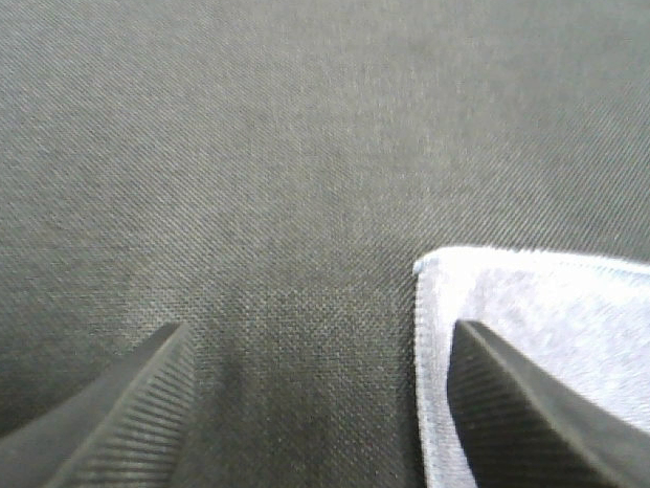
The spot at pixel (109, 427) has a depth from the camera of 7.7 cm.
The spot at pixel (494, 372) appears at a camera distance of 9.7 cm.
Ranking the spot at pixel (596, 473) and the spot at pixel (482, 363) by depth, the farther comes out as the spot at pixel (482, 363).
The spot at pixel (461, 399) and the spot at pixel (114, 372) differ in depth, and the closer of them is the spot at pixel (114, 372).
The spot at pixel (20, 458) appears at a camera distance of 6.8 cm.
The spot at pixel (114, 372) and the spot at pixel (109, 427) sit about 1.8 cm from each other.
